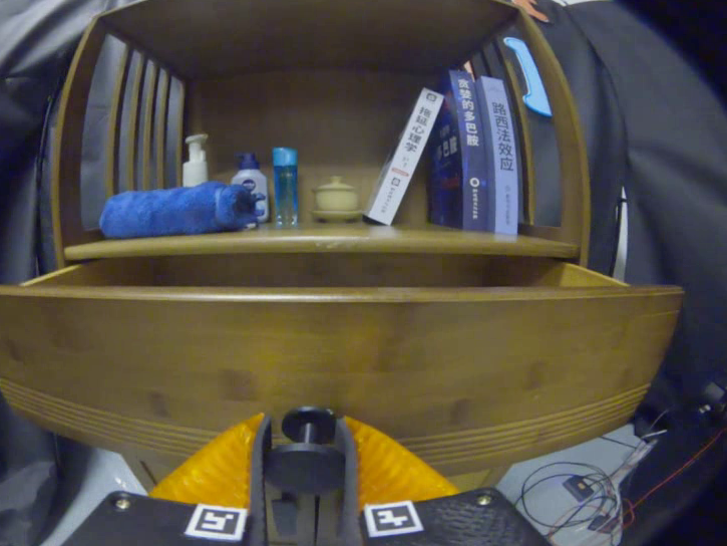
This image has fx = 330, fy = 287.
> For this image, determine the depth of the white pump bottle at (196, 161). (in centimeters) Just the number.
46.8
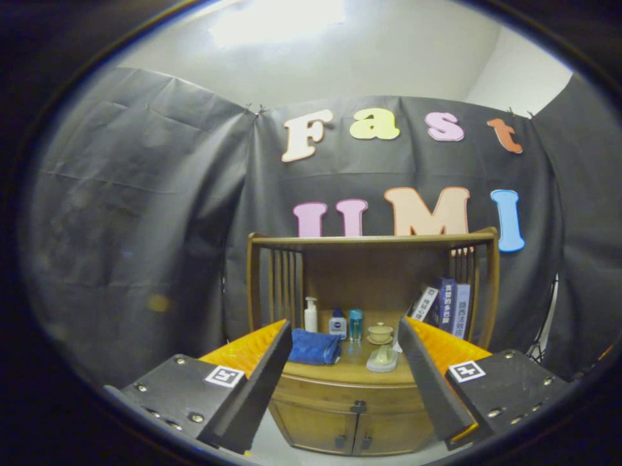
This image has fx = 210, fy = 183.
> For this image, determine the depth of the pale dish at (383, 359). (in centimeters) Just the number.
40.2
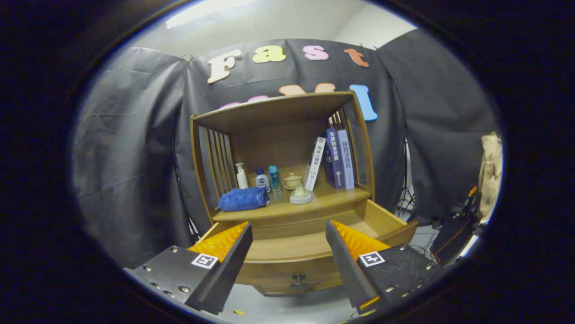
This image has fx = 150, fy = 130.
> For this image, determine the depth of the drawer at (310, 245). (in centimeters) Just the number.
36.9
